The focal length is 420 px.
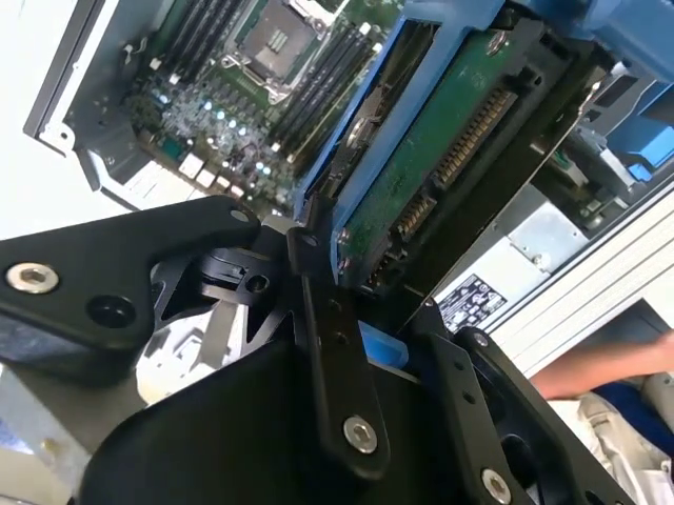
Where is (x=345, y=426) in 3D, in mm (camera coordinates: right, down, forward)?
(2, 28, 66)

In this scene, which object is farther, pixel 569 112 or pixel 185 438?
pixel 569 112

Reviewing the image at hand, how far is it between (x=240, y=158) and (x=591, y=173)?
1.145 ft

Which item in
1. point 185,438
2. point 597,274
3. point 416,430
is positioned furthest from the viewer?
point 597,274

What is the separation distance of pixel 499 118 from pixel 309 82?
367mm

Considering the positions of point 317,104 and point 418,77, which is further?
point 317,104

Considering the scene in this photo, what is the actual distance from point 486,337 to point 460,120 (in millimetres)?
63

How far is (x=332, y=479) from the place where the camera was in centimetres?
6.1

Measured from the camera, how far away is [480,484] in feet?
0.225

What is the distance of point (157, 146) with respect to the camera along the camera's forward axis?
44.4cm

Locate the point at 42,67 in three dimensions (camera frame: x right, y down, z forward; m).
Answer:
(-0.200, -0.125, 0.282)

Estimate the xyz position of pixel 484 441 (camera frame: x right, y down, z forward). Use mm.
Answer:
(28, 36, 78)

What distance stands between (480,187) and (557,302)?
0.607 metres

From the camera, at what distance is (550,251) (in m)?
0.366

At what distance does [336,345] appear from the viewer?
0.272 feet

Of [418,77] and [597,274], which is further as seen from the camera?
[597,274]

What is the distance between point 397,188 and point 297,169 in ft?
1.214

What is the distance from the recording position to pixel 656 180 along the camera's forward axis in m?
0.340

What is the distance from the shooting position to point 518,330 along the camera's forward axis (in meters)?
0.641

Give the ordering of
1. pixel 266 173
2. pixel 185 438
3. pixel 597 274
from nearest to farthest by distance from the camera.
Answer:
pixel 185 438 → pixel 266 173 → pixel 597 274

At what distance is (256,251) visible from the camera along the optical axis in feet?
0.365

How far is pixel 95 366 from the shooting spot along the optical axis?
6.4cm

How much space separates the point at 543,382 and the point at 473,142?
3.011 ft
